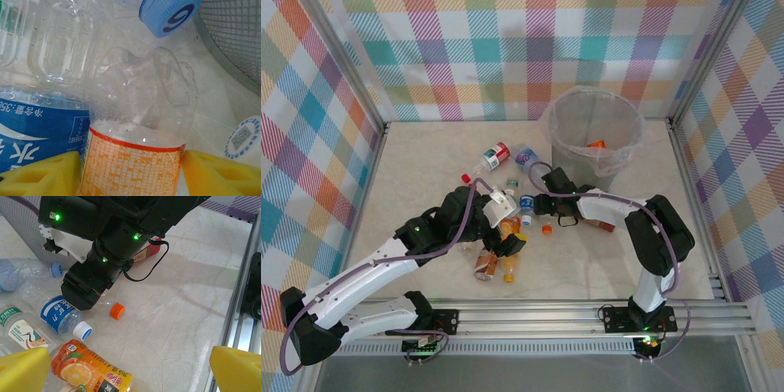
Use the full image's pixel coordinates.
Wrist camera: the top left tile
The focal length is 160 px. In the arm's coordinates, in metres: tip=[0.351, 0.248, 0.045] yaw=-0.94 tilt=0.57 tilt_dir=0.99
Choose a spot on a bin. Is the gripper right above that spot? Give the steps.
Bin: pixel (236, 37)
Going straight down, the gripper lands at: (131, 158)
Error right in the image ≈ 0.056 m
Error up in the image ≈ 0.063 m
Image right, in the arm's axes = (cos(yaw), sin(yaw)) = (cos(-0.94), sin(-0.94)) = (0.590, -0.808)
Image up, in the arm's axes = (-sin(yaw), cos(yaw)) = (0.808, 0.590)
Move = error right × image right + error up × image up = 0.056 × (0.590, -0.808) + 0.063 × (0.808, 0.590) = (0.084, -0.008) m
Target = tip + move = (0.351, 0.248) + (0.084, -0.008) = (0.435, 0.240) m
Length of the move = √(0.084² + (-0.008)²) = 0.084 m
Lined up (within 0.02 m)? 0.084 ≥ 0.02, so no
